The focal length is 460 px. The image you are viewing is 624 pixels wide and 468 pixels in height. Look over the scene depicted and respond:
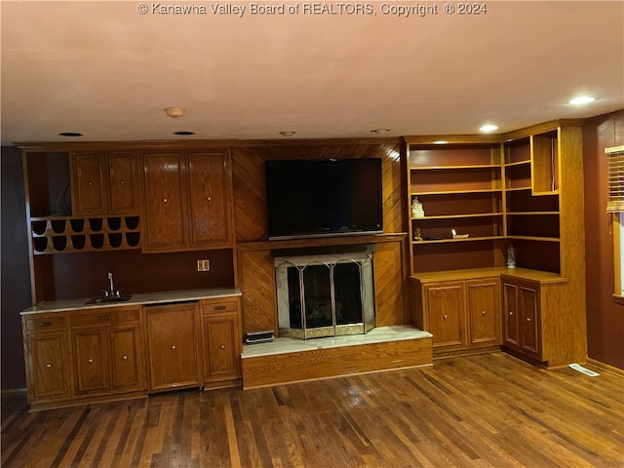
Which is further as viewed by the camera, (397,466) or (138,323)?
(138,323)

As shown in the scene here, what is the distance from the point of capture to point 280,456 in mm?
3076

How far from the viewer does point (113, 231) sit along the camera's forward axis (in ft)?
14.3

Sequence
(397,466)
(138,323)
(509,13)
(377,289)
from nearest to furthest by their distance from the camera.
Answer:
(509,13) → (397,466) → (138,323) → (377,289)

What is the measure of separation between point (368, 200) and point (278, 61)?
2902mm

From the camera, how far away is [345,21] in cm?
174

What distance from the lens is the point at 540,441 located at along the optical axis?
3.12 meters

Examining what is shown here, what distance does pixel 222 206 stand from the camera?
4.56m

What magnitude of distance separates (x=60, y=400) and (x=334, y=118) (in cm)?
341

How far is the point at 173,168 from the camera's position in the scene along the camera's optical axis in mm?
4453

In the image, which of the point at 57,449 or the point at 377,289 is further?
the point at 377,289

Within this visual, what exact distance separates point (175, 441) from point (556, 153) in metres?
4.40

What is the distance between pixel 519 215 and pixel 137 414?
442 centimetres

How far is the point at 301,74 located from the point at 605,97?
2.38m

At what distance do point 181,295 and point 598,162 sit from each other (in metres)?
4.09

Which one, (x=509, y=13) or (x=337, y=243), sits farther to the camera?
(x=337, y=243)

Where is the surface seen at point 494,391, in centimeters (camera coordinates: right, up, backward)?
(158, -136, -399)

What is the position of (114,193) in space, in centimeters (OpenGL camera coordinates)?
(-186, 38, -434)

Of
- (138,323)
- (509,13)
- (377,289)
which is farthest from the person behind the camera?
(377,289)

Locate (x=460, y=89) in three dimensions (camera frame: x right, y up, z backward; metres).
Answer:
(0.91, 0.89, -2.83)

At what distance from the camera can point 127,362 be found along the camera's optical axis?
4191 millimetres

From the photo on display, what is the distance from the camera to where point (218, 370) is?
14.3 feet

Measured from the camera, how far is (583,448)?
3.01 metres
